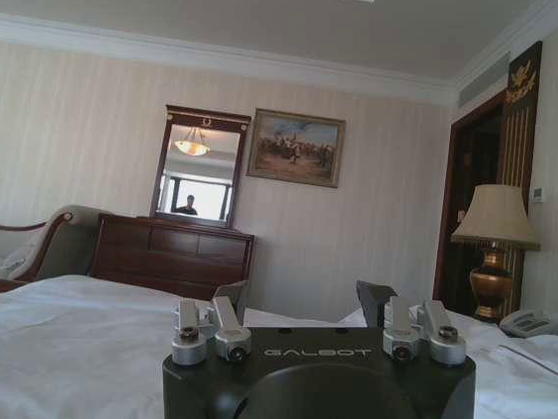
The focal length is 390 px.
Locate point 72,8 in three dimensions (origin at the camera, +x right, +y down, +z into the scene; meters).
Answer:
(-1.684, -1.643, 3.143)

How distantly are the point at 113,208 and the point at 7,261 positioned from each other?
0.864 m

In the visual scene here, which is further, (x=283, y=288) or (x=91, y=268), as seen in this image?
(x=283, y=288)

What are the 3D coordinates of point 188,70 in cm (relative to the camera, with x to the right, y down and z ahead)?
(-81.1, -124.6, 346.8)

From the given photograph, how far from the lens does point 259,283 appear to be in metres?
3.312

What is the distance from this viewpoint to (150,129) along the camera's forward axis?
11.234ft

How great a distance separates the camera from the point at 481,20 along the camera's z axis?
8.262ft

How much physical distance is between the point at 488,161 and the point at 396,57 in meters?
1.146

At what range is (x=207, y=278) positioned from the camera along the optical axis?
2.842 m

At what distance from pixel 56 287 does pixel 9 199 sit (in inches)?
110.93

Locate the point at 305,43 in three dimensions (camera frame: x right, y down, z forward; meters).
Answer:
(0.217, -1.368, 3.154)

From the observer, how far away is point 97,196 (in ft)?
11.067

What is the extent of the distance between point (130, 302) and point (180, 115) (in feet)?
8.368

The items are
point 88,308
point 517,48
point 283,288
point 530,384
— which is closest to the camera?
point 530,384

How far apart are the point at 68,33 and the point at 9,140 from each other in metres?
1.090

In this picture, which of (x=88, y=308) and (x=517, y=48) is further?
(x=517, y=48)

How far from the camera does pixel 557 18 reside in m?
2.136

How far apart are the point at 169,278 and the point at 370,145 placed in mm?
2016

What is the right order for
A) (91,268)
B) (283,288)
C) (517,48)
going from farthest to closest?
(283,288) → (91,268) → (517,48)

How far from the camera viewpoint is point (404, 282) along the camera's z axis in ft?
10.850

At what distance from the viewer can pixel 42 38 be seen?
348.1 cm

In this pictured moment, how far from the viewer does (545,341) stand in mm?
1291
